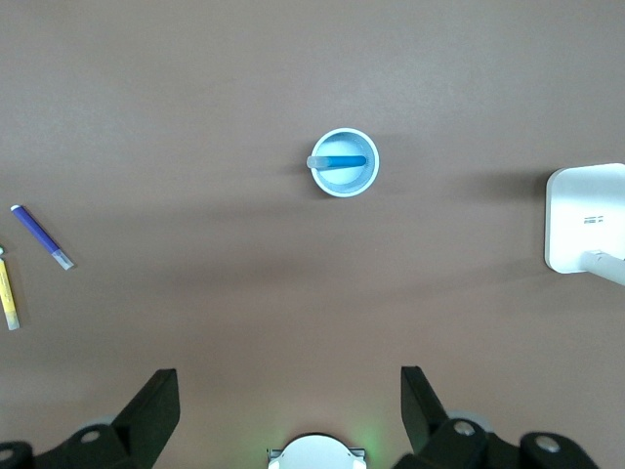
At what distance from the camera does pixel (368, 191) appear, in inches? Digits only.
23.7
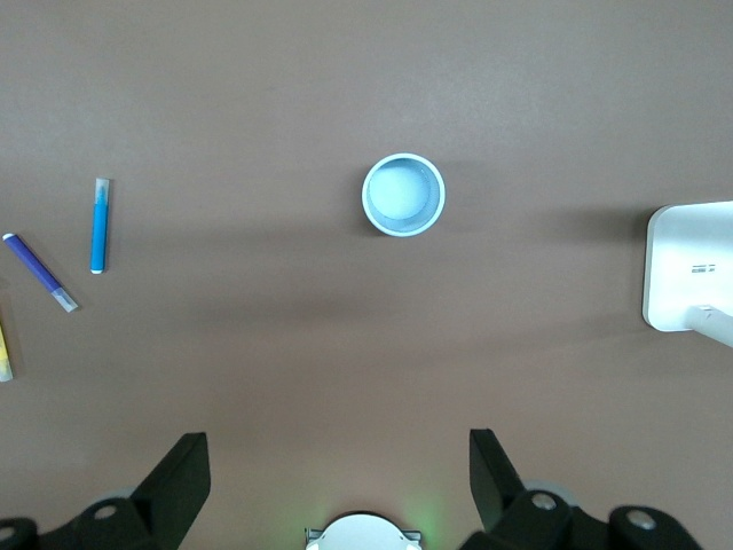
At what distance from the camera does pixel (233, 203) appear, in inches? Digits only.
23.2
